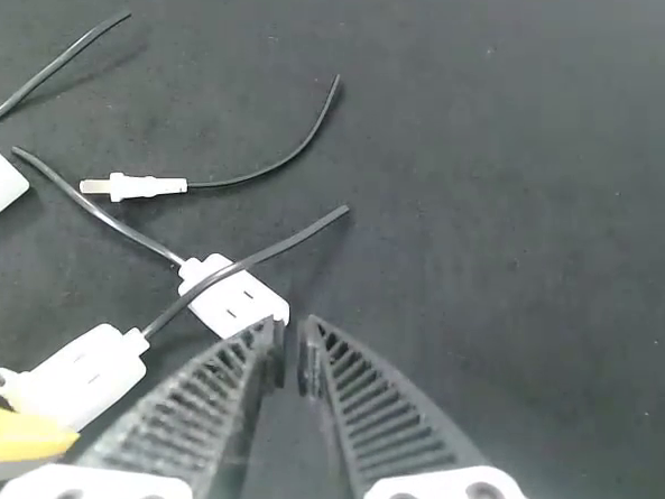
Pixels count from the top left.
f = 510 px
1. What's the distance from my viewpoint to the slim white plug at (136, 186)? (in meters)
About 0.260 meters
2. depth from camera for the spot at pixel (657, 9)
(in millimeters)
About 346 millimeters
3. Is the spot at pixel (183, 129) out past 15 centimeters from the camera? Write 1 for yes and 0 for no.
1
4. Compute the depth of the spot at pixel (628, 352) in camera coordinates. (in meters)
About 0.255 meters
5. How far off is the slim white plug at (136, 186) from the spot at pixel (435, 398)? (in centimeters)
About 18.2 centimeters
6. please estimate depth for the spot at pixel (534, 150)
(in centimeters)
About 29.8 centimeters
